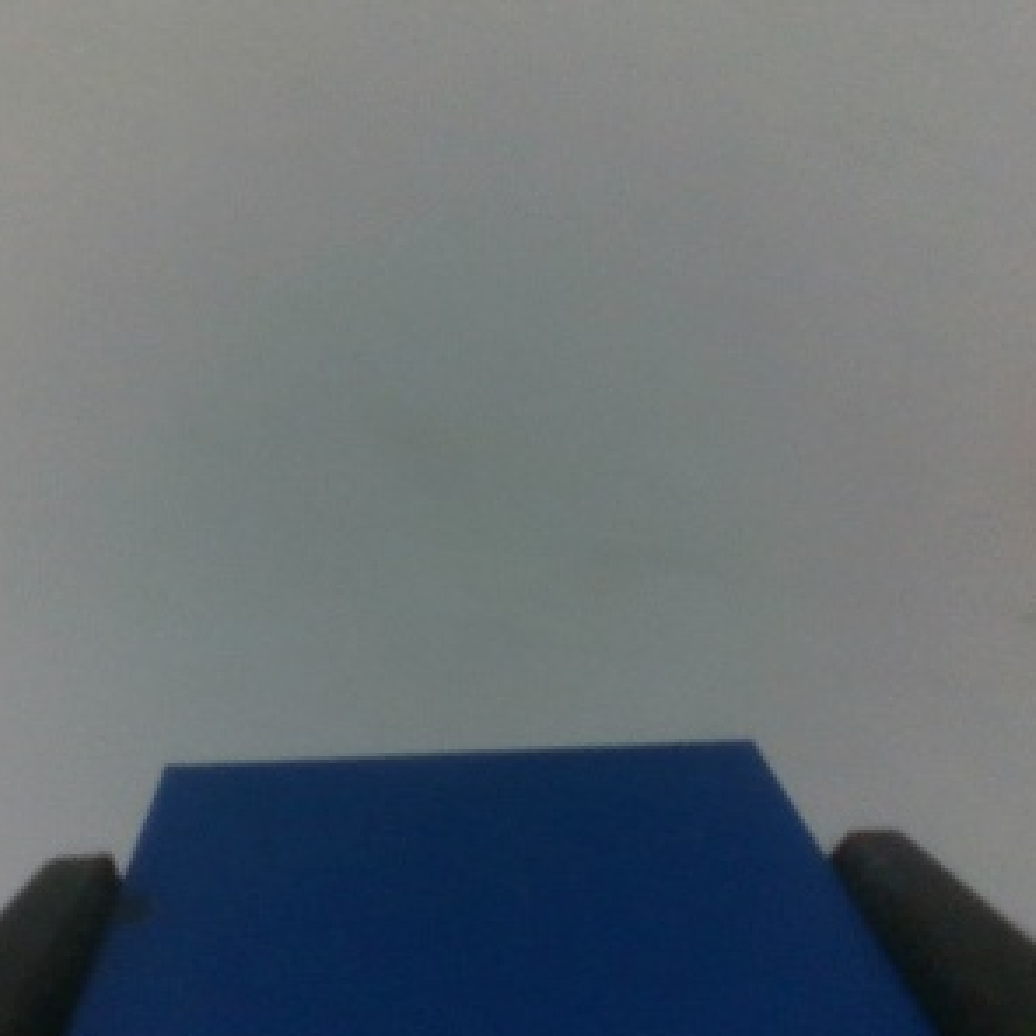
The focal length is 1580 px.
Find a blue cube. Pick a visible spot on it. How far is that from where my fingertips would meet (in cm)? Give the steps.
Where the fingertips would meet: at (508, 959), depth ≈ 11.9 cm
Blue cube: at (491, 974), depth ≈ 9.7 cm
Ahead = object depth − fingertip depth = 9.7 − 11.9 = -2.2 cm
Right of the fingertips ≈ -0.2 cm
Down from the fingertips ≈ -0.4 cm
Straight-line distance = √(ahead² + right² + down²) = √((-2.2)² + (-0.2)² + (-0.4)²) = 2.2 cm
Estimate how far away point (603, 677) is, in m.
0.272
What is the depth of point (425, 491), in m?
0.262
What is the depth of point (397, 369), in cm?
25.8
